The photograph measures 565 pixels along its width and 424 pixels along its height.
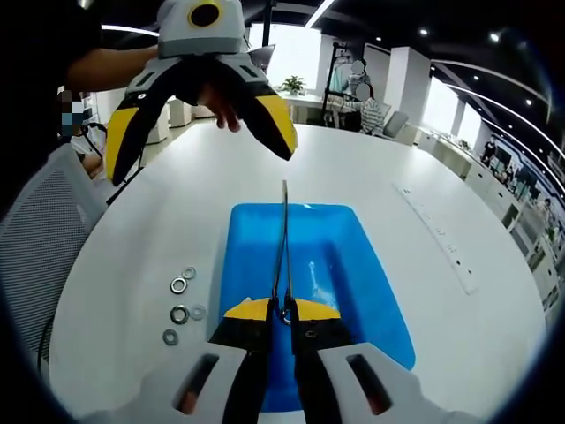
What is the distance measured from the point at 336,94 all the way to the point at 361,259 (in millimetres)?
1862

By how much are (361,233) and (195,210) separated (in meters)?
0.214

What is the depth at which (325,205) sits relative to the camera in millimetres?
189

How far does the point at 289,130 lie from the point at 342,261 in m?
0.143

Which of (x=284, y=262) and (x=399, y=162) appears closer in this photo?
(x=284, y=262)

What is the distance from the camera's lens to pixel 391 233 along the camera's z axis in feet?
0.796

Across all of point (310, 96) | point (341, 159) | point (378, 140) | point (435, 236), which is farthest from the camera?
point (310, 96)

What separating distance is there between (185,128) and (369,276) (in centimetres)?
414.2

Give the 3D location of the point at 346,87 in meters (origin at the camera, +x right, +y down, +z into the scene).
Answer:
(0.633, -1.286, 1.474)

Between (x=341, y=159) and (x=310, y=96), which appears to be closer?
(x=341, y=159)

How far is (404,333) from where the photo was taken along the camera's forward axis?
8.7 centimetres

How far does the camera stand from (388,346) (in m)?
0.096

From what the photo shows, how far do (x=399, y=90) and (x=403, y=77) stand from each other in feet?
1.130

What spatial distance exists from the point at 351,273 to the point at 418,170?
21.42 inches

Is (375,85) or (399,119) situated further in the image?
(375,85)

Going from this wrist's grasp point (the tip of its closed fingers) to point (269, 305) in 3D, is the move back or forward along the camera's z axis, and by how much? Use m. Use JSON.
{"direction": "back", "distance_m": 0.026}

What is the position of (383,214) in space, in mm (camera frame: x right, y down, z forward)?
(166, -3, 278)

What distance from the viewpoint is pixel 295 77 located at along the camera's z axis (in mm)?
2453

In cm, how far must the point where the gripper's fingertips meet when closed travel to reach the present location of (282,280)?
4.8

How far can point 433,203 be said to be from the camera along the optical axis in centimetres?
33.1

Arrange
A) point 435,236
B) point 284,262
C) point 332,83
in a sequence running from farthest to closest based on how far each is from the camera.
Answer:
point 332,83
point 435,236
point 284,262

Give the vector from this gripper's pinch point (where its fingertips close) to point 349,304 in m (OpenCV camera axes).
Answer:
(0.058, 0.021, 0.029)

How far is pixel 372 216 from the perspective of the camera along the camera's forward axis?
0.881 feet

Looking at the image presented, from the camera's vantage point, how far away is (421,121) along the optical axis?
2958 millimetres

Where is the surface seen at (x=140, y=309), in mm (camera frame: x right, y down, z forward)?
(-139, 91, 125)

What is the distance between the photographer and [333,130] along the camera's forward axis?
683 millimetres

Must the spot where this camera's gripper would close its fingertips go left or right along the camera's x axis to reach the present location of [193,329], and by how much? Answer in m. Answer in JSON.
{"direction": "left", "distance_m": 0.081}
